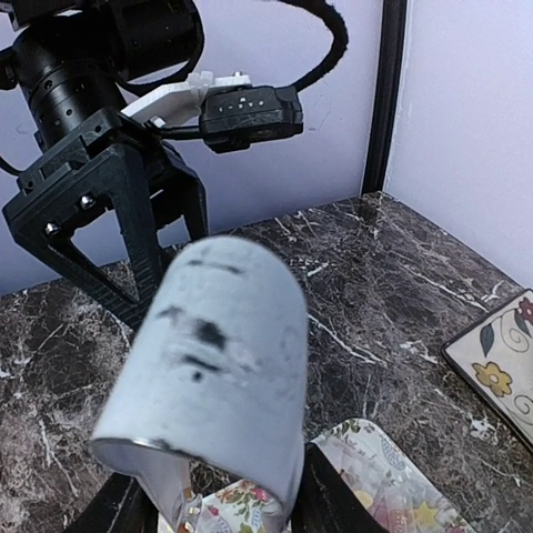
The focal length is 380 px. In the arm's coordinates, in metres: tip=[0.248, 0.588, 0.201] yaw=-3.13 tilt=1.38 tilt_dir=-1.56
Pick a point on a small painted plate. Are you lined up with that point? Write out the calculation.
Small painted plate: pixel (500, 372)
Spot straight below the gripper: (225, 460)
Error right in the picture ≈ 0.280 m
Error up in the picture ≈ 0.140 m
Picture right, in the arm's axes = (cos(yaw), sin(yaw)) = (cos(-3.13), sin(-3.13)) = (-1.000, -0.012)
Picture up, in the arm's axes = (-sin(yaw), cos(yaw)) = (0.012, -1.000)
Move = error right × picture right + error up × picture up = 0.280 × (-1.000, -0.012) + 0.140 × (0.012, -1.000) = (-0.278, -0.143) m
New position = tip + move = (0.248, 0.588) + (-0.278, -0.143) = (-0.030, 0.445) m
Distance to move = √((-0.278)² + (-0.143)²) = 0.313 m
Lined up (within 0.02 m)? 0.313 ≥ 0.02, so no
